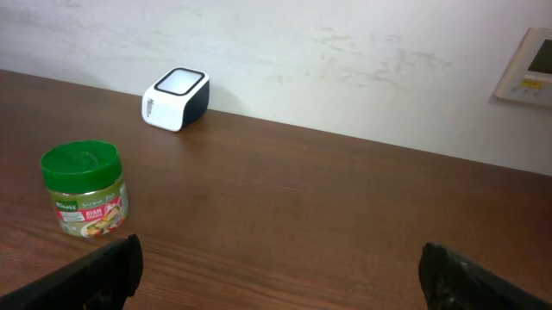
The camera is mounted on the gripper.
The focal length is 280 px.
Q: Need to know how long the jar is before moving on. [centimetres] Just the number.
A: 10.1
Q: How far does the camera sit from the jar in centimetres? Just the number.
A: 26.8
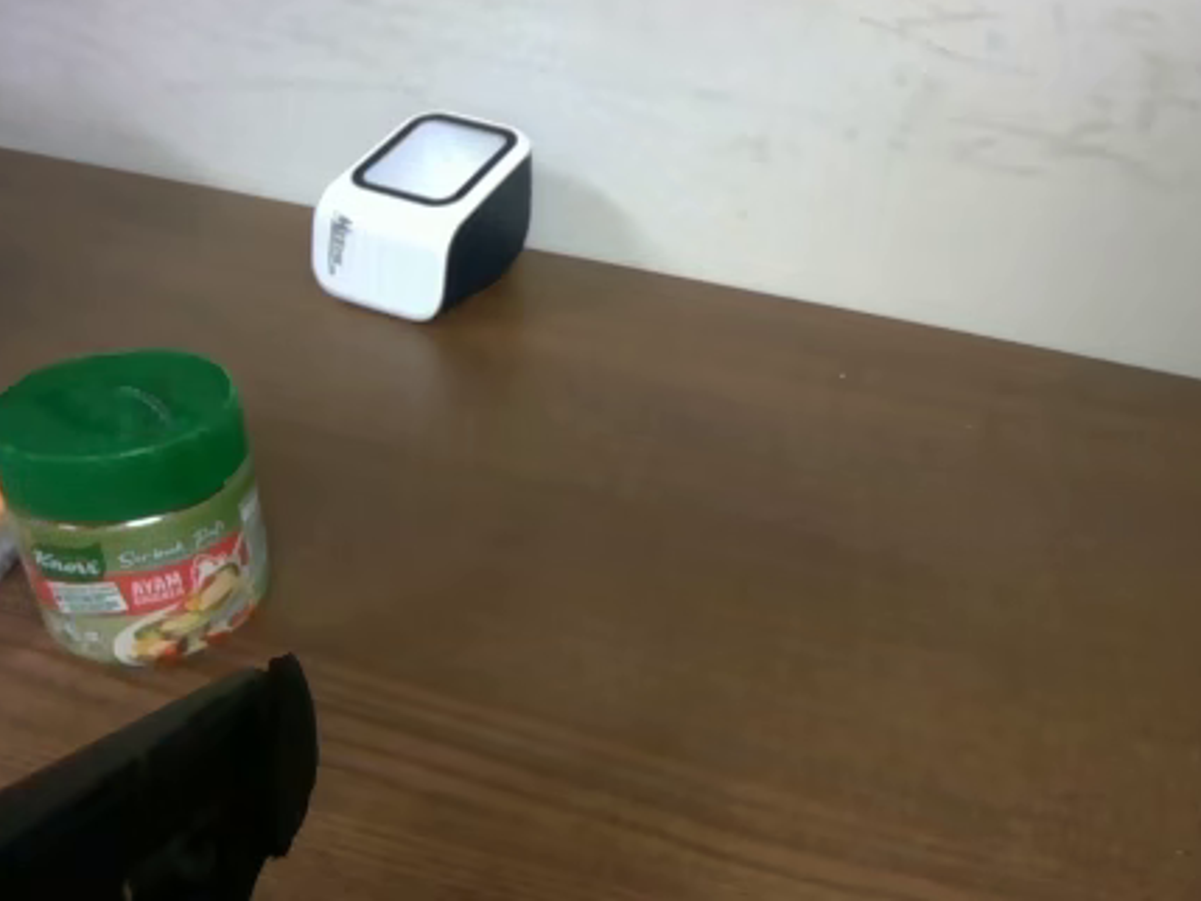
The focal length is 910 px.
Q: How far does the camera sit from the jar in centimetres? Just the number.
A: 26.7
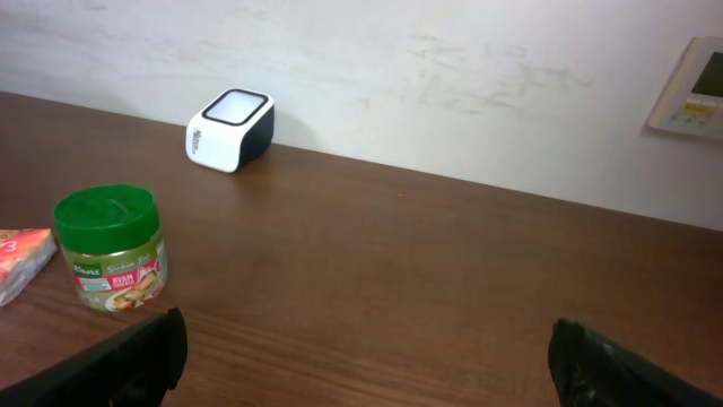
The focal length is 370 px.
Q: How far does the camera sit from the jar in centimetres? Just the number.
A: 26.7
